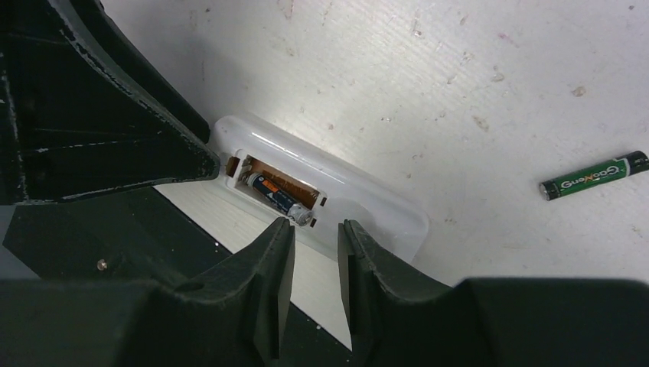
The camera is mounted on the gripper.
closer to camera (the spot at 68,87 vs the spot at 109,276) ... The spot at 68,87.
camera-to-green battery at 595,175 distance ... 6.1 inches.
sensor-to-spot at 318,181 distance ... 6.9 inches.
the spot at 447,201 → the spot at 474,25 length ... 3.5 inches.
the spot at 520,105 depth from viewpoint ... 6.5 inches.
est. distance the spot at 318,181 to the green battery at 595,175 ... 5.2 inches.
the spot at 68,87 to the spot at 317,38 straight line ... 4.6 inches.
